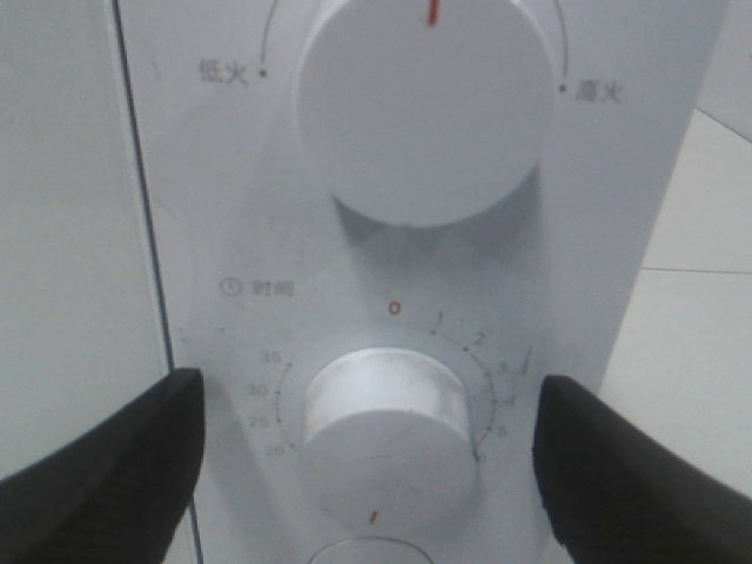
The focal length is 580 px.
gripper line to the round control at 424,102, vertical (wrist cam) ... Up by 63 mm.
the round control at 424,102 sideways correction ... Right by 6 mm.
